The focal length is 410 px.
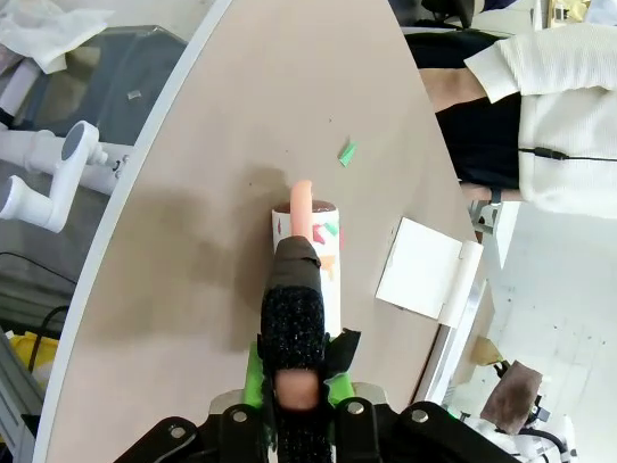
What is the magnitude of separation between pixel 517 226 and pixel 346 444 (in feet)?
14.13

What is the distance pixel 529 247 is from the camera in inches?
146.51

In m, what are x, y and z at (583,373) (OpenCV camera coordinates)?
(2.587, 1.281, 3.087)

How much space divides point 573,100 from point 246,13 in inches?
23.38

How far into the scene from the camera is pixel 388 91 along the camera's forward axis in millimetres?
380

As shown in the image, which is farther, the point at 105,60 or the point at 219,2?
the point at 105,60

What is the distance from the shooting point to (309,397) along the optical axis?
0.394ft

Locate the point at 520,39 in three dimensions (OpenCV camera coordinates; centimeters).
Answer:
(33.2, -30.9, 54.2)

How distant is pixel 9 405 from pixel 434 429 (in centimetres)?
46.1

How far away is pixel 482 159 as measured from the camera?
2.469ft

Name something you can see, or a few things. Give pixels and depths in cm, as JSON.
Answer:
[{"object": "green scrap", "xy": [346, 151], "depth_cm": 34.0}]

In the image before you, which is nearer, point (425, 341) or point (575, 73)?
point (575, 73)

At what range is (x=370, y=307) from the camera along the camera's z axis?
469mm

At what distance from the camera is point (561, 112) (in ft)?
1.91

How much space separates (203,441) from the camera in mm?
97

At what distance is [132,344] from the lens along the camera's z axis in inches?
8.04

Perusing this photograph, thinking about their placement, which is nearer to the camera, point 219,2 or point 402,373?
point 219,2

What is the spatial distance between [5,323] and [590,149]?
3.761 feet
